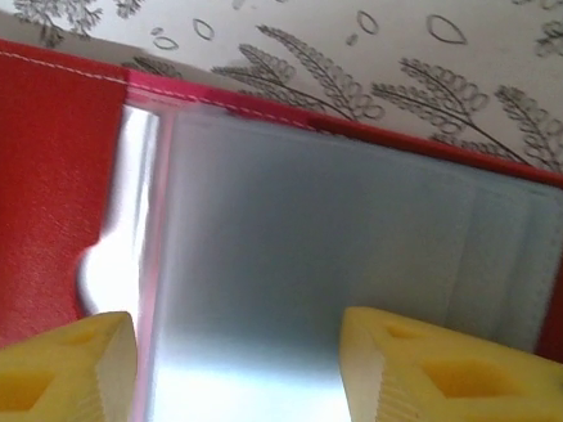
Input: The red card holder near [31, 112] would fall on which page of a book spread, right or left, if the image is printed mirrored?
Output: Right.
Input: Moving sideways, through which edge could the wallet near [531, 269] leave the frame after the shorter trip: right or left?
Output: Right.
